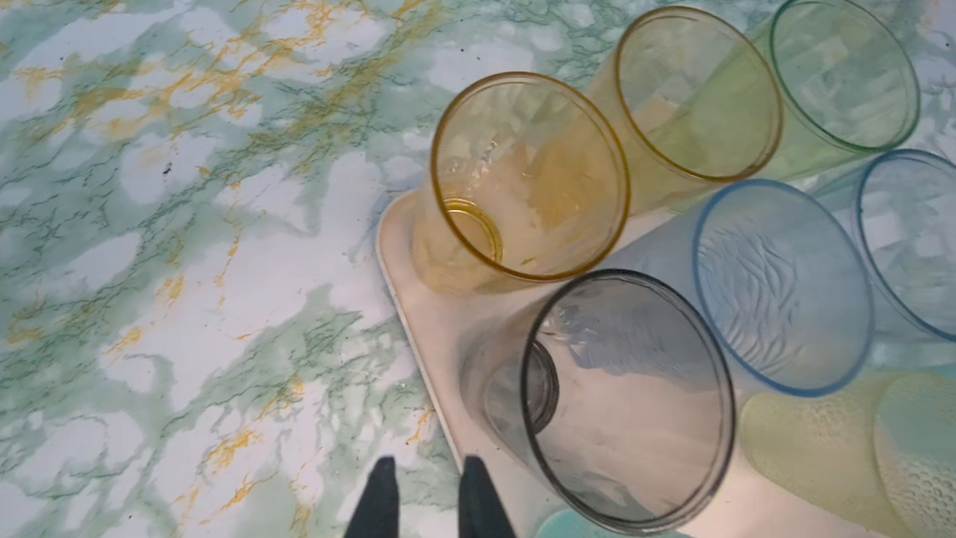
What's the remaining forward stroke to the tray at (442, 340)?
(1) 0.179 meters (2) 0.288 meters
(1) 0.179 meters
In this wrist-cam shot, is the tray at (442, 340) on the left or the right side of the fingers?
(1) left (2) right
(2) right
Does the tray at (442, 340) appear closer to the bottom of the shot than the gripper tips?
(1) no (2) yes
(1) no
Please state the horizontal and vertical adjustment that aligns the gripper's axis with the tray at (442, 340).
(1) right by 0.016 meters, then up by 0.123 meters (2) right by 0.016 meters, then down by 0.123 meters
(2) right by 0.016 meters, then down by 0.123 meters
